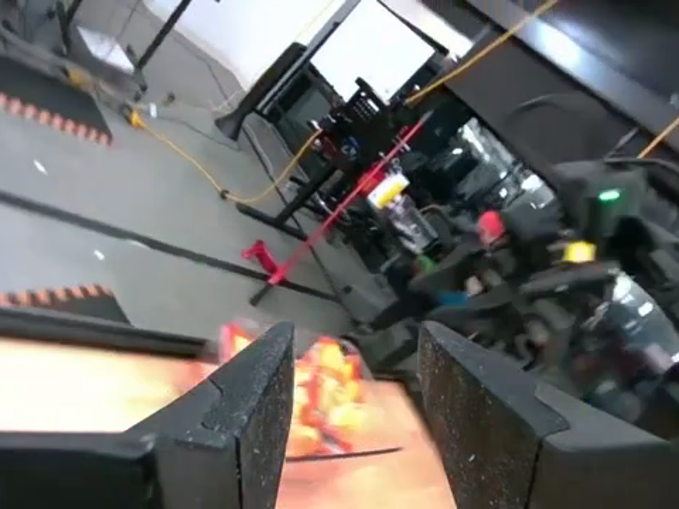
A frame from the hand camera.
How distant is the surface at column 133, row 159 from the surface at column 173, row 55? (in meters) Leave out the unit.
1.87
camera to the surface at column 487, row 74 distance pls
(in meters) Leave out the unit.
3.16
What's the range from the camera to the surface at column 133, row 159? (in meters) Leave out the unit.
2.34
Is the gap between the camera and the surface at column 173, row 55 smaller than 6.5 m?
yes
So which is further, the surface at column 109, row 299 or the surface at column 2, row 334?
surface at column 109, row 299
What's the z-distance of the surface at column 481, row 159 from the camera? (in meters) Leave out the unit.
3.63
